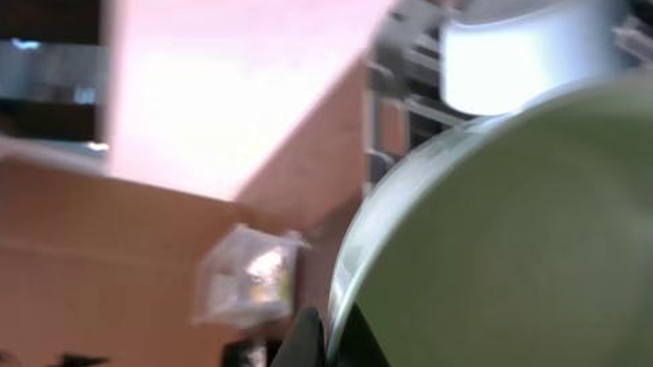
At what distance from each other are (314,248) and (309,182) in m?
0.14

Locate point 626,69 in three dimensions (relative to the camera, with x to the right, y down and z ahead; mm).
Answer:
(161, -61, 236)

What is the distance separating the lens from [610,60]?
23.3cm

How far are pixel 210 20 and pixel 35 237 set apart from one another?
0.79 meters

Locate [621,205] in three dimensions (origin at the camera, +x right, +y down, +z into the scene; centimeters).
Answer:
(9.2, 0.7, 13.7)

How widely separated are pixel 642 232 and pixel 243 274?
75.9cm

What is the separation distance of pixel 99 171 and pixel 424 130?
104.9 cm

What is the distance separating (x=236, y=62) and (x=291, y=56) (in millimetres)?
99

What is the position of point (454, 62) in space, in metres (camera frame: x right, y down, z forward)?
(0.081, -0.076, 0.278)

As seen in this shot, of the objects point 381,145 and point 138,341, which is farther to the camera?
point 138,341

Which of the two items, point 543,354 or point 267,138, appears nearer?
point 543,354

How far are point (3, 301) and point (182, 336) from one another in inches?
16.47

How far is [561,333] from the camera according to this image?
14.6cm

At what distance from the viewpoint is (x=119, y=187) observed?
1202mm

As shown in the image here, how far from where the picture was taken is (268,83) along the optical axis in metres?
0.78

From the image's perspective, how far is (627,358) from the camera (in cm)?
14.2

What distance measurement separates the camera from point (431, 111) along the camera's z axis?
0.36 metres

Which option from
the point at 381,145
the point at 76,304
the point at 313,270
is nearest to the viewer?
the point at 381,145

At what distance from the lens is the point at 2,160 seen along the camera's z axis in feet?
3.60

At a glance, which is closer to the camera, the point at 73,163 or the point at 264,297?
the point at 264,297

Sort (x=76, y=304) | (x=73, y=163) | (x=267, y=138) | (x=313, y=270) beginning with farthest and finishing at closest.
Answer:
1. (x=73, y=163)
2. (x=76, y=304)
3. (x=267, y=138)
4. (x=313, y=270)

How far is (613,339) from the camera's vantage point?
144 millimetres

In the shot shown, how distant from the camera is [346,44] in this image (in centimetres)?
68.2
